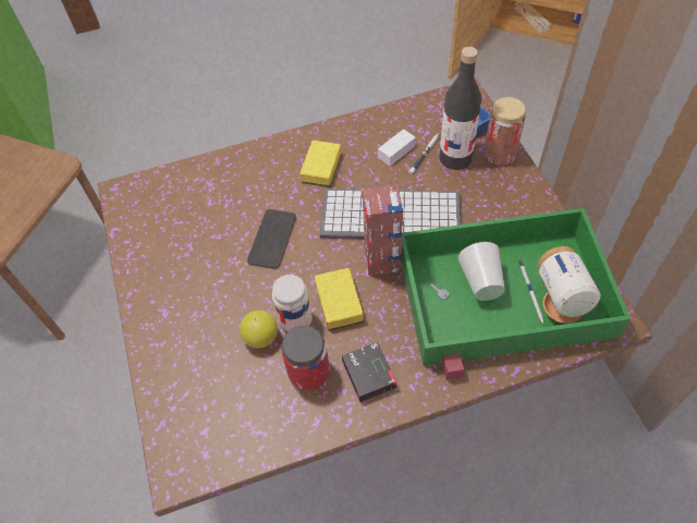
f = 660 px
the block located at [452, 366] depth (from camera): 121cm
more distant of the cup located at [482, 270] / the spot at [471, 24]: The spot at [471, 24]
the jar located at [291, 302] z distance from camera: 121cm
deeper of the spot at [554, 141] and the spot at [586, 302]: The spot at [554, 141]
